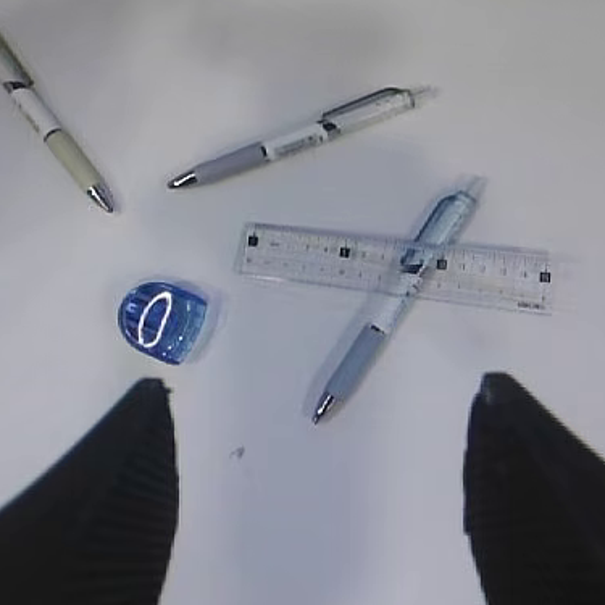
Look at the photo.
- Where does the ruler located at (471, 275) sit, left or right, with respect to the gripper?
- I'd say right.
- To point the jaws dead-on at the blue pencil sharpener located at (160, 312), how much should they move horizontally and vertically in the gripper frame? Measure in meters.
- It's 0.072m left and 0.125m down in the gripper's frame.
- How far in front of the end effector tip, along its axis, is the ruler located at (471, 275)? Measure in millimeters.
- About 247mm along the axis.
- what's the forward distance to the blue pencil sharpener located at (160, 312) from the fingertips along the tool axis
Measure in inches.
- About 9.6in, forward only.
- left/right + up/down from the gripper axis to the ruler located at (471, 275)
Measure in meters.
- The in-plane displacement from the gripper axis to the ruler located at (471, 275) amounts to 0.082m right and 0.108m down.
